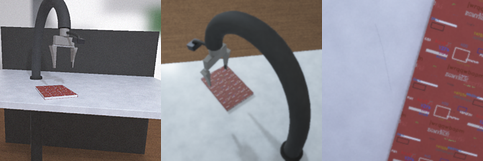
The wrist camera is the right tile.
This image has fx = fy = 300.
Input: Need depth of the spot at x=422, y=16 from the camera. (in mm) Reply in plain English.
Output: The spot at x=422, y=16 sits about 241 mm away.
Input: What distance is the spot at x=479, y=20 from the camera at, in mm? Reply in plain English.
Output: Looks like 225 mm.
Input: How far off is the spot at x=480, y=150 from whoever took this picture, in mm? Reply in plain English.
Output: Approximately 262 mm.
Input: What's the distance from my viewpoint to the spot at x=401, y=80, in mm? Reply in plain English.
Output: Somewhere near 262 mm.
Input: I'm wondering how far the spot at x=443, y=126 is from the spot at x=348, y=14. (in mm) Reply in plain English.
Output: About 124 mm, straight-line.
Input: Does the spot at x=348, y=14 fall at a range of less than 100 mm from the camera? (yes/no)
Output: No.
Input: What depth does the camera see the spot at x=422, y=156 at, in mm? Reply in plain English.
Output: Roughly 271 mm from the viewpoint.
